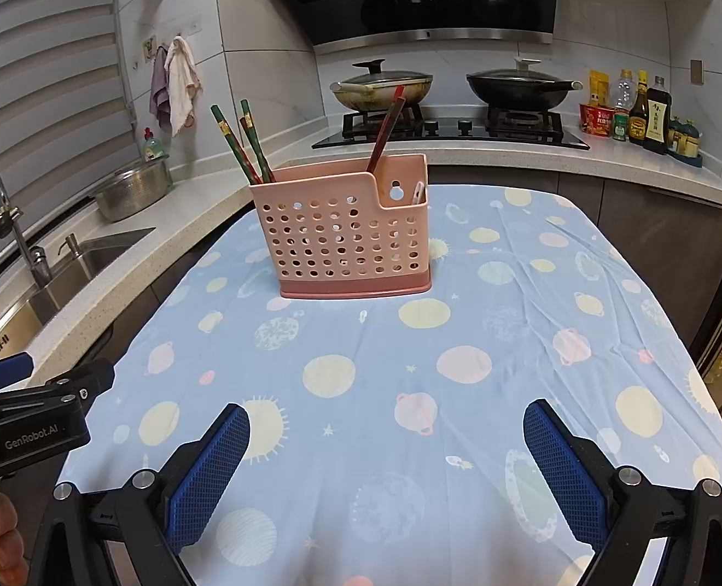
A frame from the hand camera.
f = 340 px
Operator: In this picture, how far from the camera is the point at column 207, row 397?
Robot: 29.7 centimeters
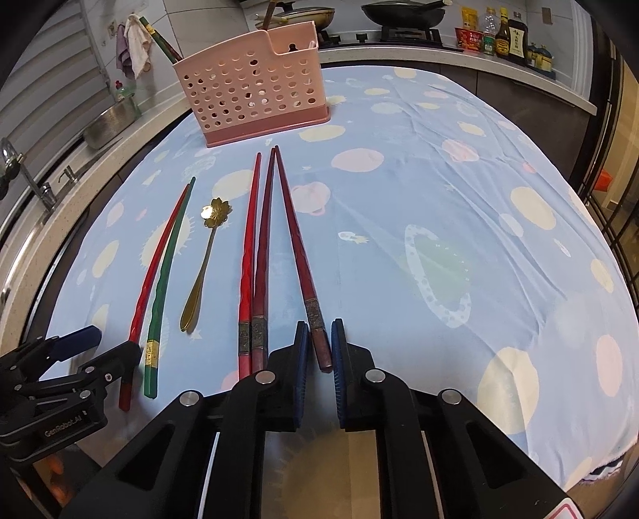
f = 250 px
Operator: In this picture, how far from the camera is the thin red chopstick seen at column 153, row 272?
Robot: 17.6 centimeters
